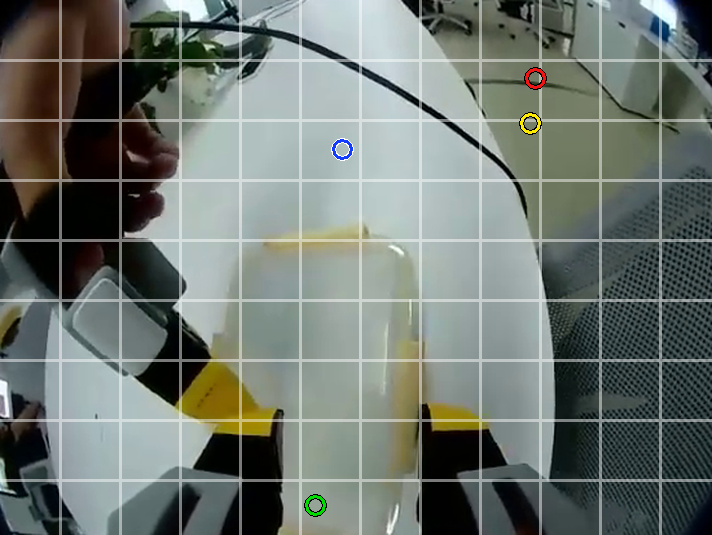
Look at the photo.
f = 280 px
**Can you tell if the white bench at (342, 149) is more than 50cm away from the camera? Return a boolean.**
False

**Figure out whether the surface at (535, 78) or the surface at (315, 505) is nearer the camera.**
The surface at (315, 505)

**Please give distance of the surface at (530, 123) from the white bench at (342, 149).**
146.9cm

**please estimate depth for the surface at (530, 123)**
114.3cm

